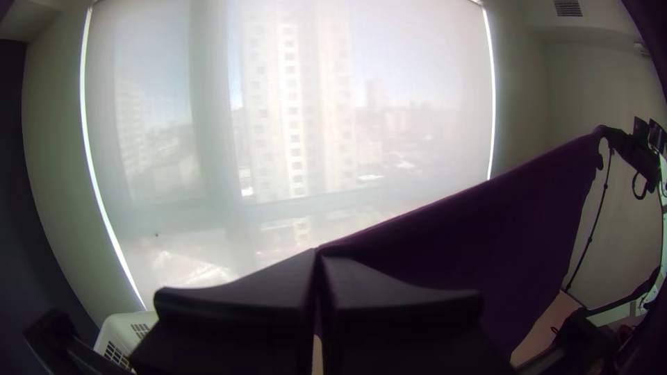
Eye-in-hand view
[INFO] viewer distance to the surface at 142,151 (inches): 26.9
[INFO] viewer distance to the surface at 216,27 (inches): 24.5
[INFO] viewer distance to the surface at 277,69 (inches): 28.4
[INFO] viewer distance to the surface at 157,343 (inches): 1.3
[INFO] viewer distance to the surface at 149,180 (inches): 28.1
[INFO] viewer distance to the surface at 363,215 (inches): 38.0
